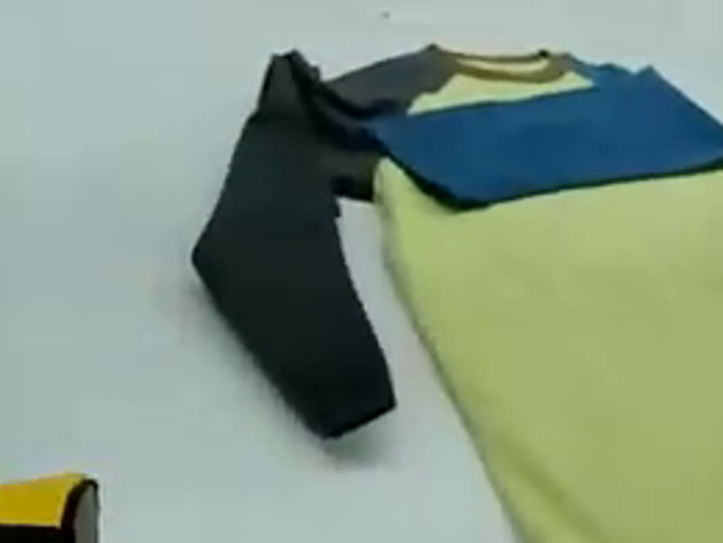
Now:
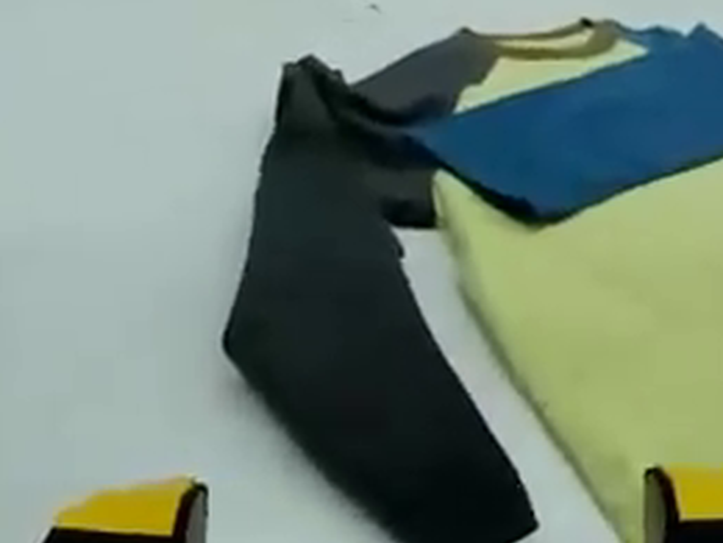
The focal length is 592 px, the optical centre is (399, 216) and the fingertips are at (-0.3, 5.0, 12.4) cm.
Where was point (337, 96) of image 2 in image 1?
[312, 87]
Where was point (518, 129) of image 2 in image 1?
[460, 134]
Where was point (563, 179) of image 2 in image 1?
[488, 178]
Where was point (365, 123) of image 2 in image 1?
[331, 113]
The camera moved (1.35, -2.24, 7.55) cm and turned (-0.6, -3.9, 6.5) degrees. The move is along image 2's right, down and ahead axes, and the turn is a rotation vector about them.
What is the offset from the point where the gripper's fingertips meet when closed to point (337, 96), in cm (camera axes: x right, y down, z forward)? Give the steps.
Same point in image 1: (312, 87)
Lens distortion: small
Without the rotation = (312, 87) rotated by (0.6, 3.9, -6.5) degrees = (338, 90)
Disparity in y = 90 - 96 = -6 px, too small to triangulate
Depth ≈ 31.1 cm
Right of the camera = (x - centre x) × depth / focal length = (337 - 399) × 31.1 / 592 = -3.3 cm
Down from the camera = (y - centre y) × depth / focal length = (96 - 216) × 31.1 / 592 = -6.3 cm
From the fingertips = (right, down, depth) - fingertips = (-3.3, -6.3, 31.1) - (-0.3, 5.0, 12.4) = (-3.0, -11.3, 18.7) cm
Between the fingers? no
